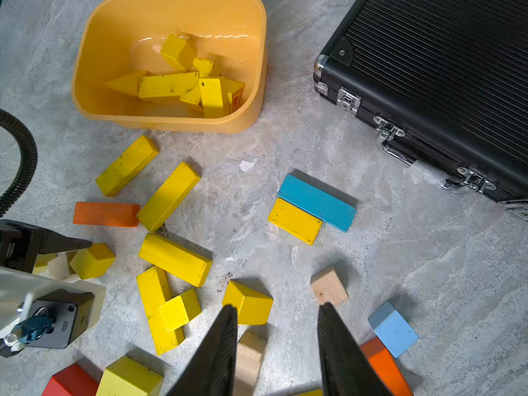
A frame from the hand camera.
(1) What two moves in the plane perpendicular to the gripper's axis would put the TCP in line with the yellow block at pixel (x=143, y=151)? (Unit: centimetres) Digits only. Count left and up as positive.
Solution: +17.6, -2.6
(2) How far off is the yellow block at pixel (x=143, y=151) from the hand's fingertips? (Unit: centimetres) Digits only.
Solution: 30.3
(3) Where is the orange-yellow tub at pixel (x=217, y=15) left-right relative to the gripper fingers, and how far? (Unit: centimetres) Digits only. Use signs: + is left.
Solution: +7.6
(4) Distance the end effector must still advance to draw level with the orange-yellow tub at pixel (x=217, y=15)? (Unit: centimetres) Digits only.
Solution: 32.6
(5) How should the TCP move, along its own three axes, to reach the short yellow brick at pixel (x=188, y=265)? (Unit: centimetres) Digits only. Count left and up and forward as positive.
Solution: +10.1, -13.0, +15.5
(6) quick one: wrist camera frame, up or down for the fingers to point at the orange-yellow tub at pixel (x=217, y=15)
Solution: up
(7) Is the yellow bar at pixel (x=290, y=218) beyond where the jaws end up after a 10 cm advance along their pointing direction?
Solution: yes
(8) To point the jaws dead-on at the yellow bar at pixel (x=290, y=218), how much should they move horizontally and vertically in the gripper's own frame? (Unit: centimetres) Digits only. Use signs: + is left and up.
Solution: -2.3, -7.7
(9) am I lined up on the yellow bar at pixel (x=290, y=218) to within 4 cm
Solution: no
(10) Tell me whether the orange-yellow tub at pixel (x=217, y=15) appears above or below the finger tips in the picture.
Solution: above
